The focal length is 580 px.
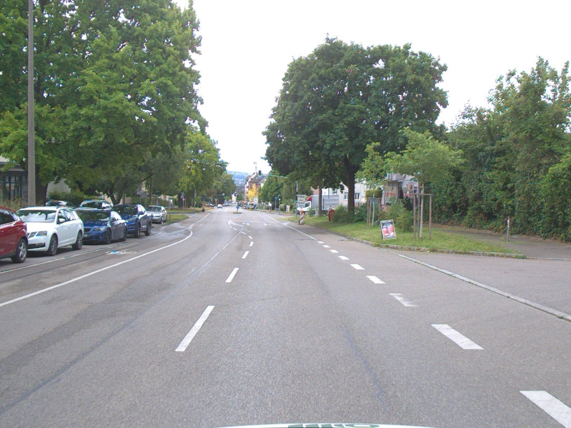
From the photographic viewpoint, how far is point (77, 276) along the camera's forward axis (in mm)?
13094

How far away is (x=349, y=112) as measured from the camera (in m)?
41.5

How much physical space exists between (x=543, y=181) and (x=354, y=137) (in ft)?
83.0

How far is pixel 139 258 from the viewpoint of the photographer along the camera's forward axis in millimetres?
17818

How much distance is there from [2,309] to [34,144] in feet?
54.9

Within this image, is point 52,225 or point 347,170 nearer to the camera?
point 52,225

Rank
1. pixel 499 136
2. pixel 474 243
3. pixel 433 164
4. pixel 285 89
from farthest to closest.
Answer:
pixel 285 89
pixel 499 136
pixel 433 164
pixel 474 243

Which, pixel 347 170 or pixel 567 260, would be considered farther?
pixel 347 170

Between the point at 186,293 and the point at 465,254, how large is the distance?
468 inches

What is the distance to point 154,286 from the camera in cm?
1181

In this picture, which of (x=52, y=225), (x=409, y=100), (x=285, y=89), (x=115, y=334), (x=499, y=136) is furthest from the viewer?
(x=285, y=89)

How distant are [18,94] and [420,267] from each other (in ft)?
83.8

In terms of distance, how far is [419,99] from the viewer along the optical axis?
41929 mm

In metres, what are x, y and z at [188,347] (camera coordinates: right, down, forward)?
(-1.12, 1.47, 6.71)

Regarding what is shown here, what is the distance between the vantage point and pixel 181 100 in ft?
117

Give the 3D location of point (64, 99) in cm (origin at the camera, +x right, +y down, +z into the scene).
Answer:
(-1312, -649, 3456)

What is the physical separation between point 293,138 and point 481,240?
21724 millimetres

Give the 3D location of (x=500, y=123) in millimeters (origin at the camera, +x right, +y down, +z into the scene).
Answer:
(10902, -4359, 28907)

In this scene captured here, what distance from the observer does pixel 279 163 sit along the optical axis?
154 ft

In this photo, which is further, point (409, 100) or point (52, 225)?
point (409, 100)

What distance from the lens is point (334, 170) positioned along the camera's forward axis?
180 ft

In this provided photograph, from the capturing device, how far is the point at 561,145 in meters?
22.8

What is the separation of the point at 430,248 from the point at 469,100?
48.1ft
